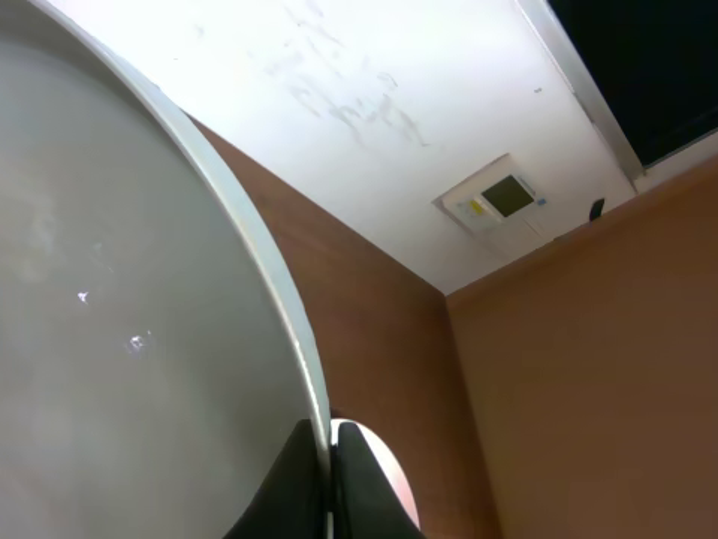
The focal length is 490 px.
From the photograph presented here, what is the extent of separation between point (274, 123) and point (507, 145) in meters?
0.34

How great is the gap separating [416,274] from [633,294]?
13.62 inches

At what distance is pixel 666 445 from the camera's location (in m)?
0.64

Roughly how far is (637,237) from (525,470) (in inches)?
15.78

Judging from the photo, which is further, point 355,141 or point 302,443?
point 355,141

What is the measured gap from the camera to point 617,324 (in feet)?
2.45

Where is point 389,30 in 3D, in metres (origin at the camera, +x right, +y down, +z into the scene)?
(0.035, -0.280, 0.570)

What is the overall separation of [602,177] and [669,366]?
298 mm

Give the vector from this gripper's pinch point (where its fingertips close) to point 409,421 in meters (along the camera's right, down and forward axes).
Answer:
(0.073, 0.171, 0.569)

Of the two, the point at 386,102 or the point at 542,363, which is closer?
the point at 386,102

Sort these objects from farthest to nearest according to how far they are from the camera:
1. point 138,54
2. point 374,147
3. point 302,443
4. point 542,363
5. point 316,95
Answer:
point 542,363
point 374,147
point 316,95
point 138,54
point 302,443

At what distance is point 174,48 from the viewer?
54.8cm

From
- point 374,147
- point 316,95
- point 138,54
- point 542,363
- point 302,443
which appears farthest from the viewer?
point 542,363

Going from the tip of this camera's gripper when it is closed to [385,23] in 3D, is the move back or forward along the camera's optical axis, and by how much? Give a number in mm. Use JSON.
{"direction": "forward", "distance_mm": 467}

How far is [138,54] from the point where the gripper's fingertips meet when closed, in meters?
0.59

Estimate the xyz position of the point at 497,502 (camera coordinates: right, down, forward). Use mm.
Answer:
(203, 344, 731)

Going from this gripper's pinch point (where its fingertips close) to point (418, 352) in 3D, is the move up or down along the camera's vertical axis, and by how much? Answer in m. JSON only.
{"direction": "down", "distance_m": 0.097}

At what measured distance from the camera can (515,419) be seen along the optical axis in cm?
77.1

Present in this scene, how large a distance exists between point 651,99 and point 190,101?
63.1cm

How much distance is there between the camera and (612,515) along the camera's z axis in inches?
25.16

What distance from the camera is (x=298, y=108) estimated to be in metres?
0.63

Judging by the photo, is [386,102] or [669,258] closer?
[386,102]

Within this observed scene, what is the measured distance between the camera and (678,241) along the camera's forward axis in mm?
750

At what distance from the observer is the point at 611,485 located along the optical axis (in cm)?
65.6

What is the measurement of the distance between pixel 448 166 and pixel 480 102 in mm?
107

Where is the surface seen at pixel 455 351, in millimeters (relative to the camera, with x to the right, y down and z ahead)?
(172, 147, 889)

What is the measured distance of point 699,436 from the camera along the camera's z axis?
62.4cm
